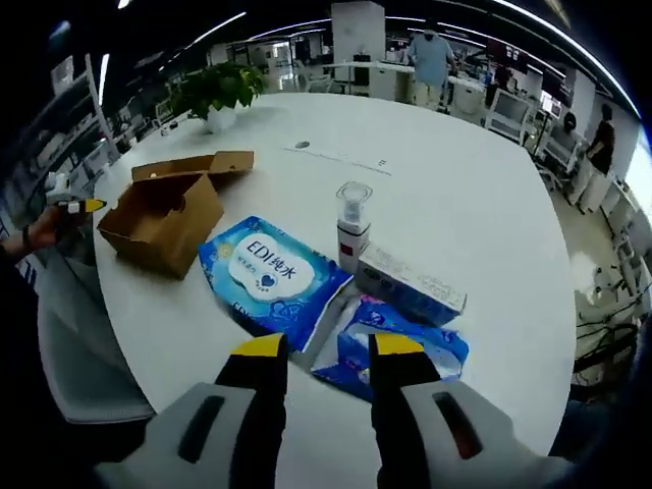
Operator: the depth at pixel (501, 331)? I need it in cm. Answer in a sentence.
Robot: Pixel (501, 331) is at a depth of 19.1 cm.
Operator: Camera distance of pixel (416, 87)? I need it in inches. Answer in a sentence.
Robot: Pixel (416, 87) lies at roughly 76.4 in from the camera.
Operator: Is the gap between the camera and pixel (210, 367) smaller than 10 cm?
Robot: nope
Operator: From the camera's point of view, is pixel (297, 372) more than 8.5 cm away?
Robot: yep
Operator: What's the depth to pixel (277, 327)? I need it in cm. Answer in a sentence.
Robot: The distance from the camera to pixel (277, 327) is 18.6 cm.
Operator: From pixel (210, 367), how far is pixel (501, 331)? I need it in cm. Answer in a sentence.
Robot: In the real scene, pixel (210, 367) and pixel (501, 331) are separated by 37.0 cm, point to point.
